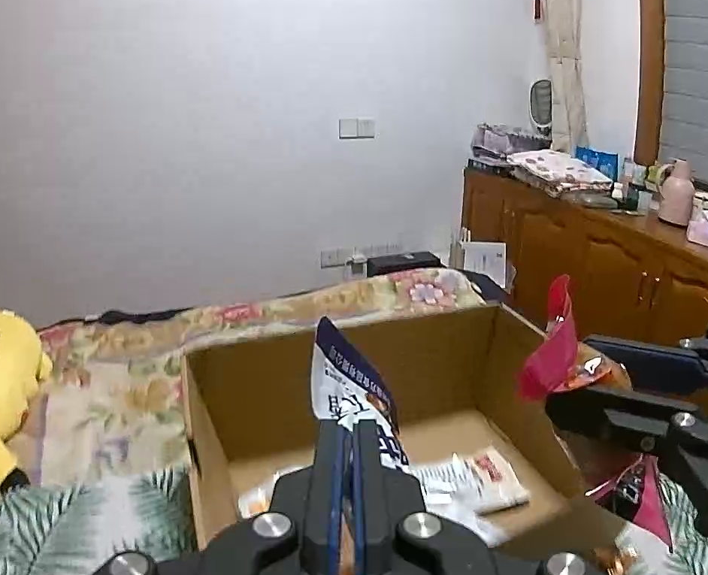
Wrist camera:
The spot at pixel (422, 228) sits 2335 millimeters from the camera.
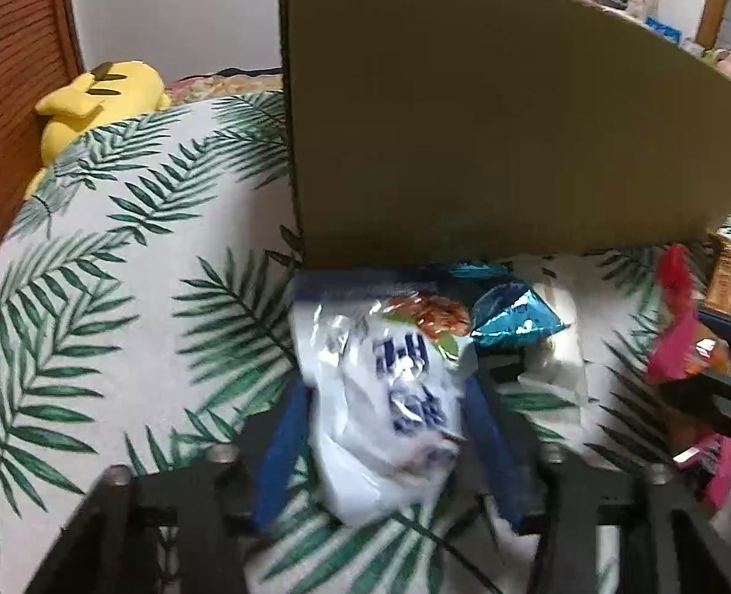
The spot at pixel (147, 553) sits 55 millimeters from the camera.
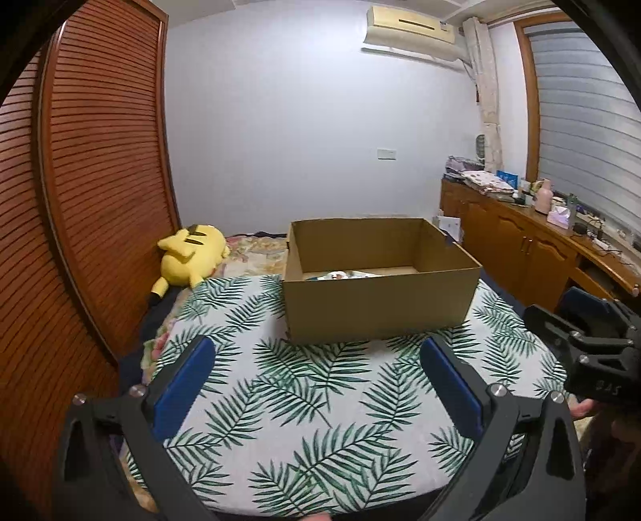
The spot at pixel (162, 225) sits 956 millimeters from the camera.
